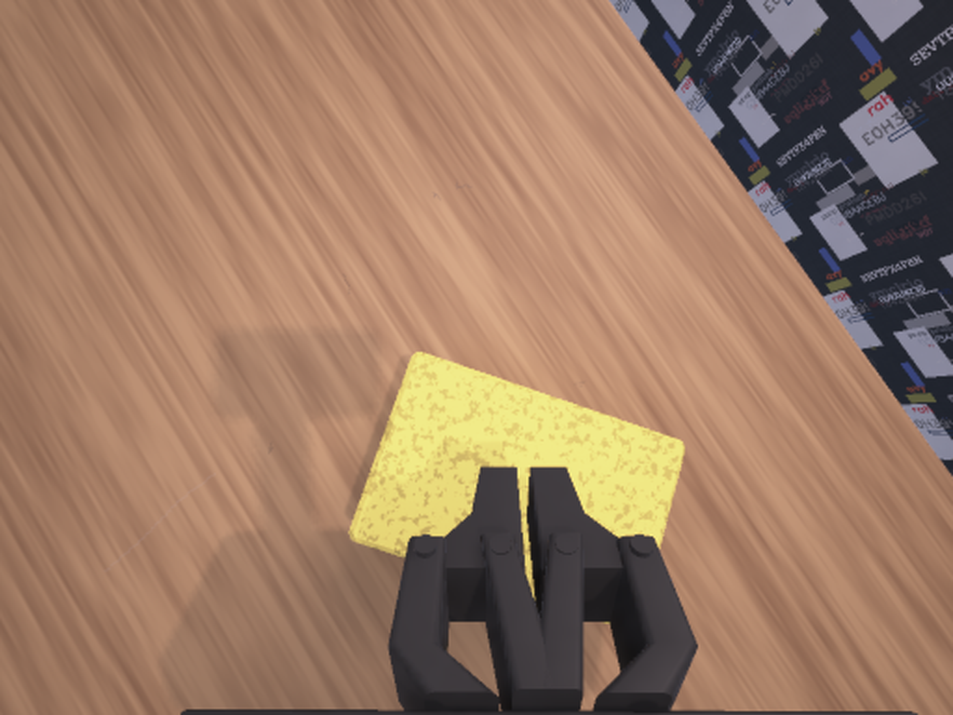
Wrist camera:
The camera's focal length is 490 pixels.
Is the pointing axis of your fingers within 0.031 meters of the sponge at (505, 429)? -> Yes.
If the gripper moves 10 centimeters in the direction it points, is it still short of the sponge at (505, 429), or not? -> No.
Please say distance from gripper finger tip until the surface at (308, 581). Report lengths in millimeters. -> 123
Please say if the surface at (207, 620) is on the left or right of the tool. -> left
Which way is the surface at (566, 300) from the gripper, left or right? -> right
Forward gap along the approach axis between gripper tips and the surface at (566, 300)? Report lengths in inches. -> 4.6
